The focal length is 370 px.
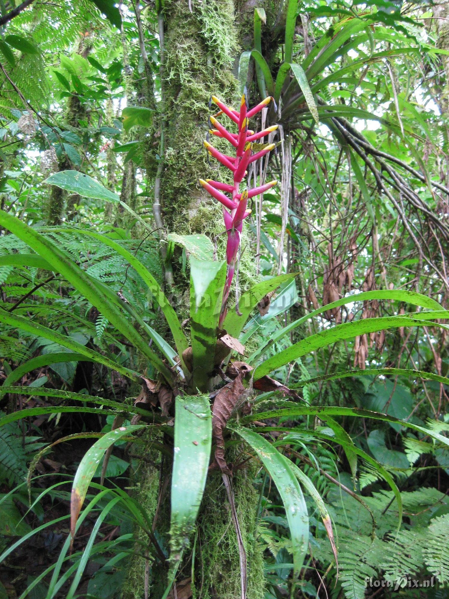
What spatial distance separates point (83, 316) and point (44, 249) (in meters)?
1.00

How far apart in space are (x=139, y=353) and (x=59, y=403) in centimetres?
101

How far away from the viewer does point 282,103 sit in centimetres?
162

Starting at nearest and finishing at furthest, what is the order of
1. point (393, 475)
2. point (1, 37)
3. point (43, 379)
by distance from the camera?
point (1, 37)
point (43, 379)
point (393, 475)

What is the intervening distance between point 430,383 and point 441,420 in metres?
0.22

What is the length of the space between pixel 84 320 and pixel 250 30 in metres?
1.53

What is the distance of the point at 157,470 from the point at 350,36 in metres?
1.75

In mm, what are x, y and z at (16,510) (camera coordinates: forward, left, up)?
(1131, 645, -652)

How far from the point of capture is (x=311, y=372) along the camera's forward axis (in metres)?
2.37

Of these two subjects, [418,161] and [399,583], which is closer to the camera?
[399,583]

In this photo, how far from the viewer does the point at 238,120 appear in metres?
0.89

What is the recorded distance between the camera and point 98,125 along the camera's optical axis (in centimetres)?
261

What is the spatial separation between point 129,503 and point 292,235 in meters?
1.55

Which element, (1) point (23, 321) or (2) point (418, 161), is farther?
(2) point (418, 161)

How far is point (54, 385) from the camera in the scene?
5.94 feet

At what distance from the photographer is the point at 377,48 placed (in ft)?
8.00

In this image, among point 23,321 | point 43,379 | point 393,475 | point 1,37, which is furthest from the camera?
point 393,475

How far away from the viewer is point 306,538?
1.87 feet

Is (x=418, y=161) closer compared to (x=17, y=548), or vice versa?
(x=17, y=548)

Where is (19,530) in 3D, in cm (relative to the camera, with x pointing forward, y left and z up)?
(109, 61, -69)

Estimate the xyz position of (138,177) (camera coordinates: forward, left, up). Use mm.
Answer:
(3623, 856, 1210)

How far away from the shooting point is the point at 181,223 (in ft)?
3.87

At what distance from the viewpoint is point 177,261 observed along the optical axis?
1158mm
